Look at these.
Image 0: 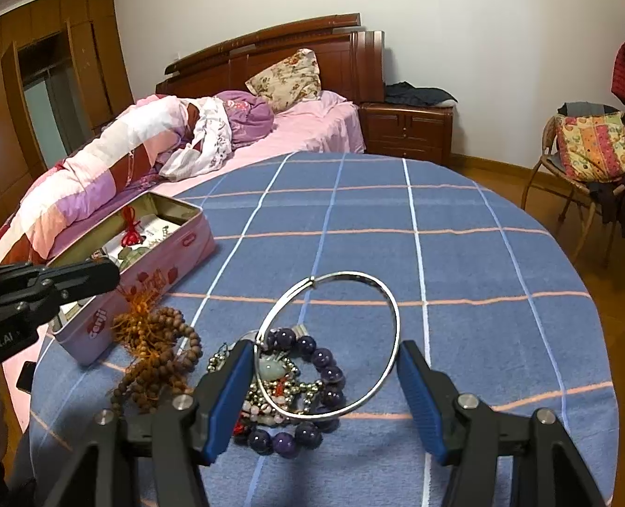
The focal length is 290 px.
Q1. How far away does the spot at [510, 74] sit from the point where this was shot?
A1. approx. 120.8 cm

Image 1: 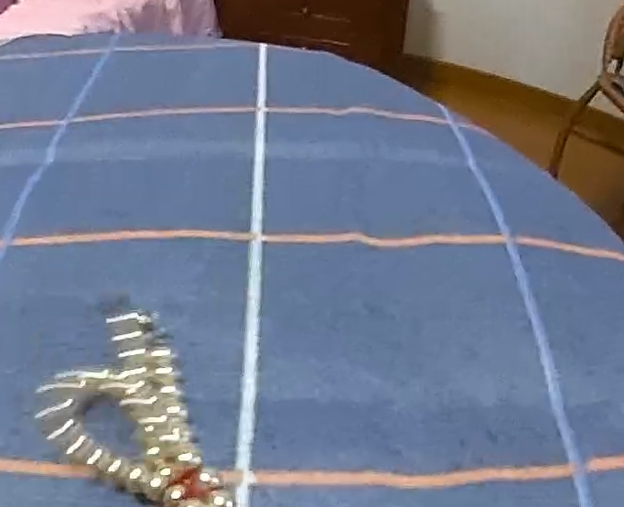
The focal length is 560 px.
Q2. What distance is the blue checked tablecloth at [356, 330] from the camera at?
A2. approx. 16.5 cm

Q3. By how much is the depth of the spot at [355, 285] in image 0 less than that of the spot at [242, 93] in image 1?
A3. 4.5 cm

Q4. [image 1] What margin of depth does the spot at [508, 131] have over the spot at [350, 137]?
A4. approx. 142.8 cm

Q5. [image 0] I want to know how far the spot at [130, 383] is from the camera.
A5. approx. 16.3 cm

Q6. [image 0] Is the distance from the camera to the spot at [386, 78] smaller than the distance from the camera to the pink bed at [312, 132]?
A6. no

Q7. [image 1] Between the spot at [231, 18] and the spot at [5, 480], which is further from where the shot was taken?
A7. the spot at [231, 18]

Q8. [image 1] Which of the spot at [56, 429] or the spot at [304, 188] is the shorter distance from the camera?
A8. the spot at [56, 429]

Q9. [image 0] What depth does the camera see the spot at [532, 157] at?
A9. approx. 145.9 cm

